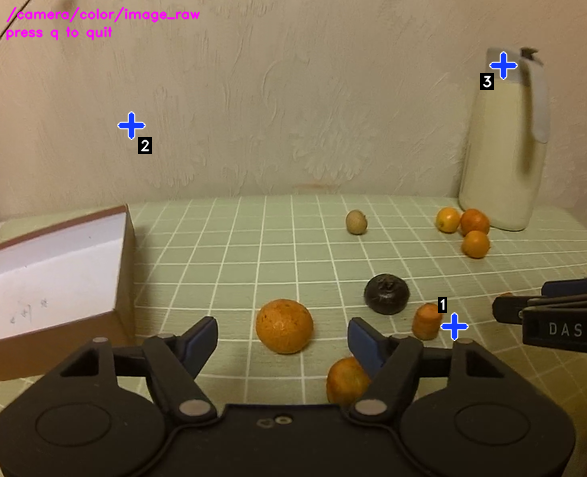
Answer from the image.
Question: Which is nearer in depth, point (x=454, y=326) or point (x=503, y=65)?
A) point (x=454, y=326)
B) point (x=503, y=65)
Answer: A

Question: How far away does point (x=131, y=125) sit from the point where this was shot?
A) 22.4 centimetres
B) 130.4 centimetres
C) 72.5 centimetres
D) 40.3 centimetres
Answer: D

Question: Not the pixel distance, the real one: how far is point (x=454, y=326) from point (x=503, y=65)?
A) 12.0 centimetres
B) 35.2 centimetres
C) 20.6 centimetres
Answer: B

